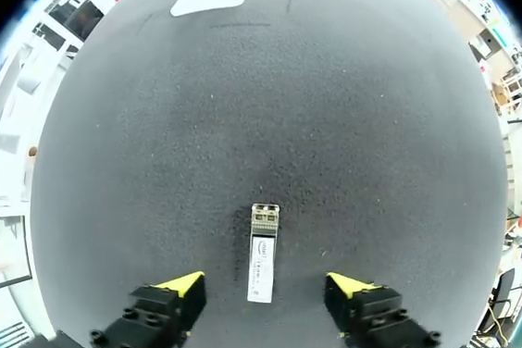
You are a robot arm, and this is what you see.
1. Edge to edge, how wide is the small silver rectangular optical module in mm? Just the number.
13
2. Depth reading at the small silver rectangular optical module in mm? Just the number.
99
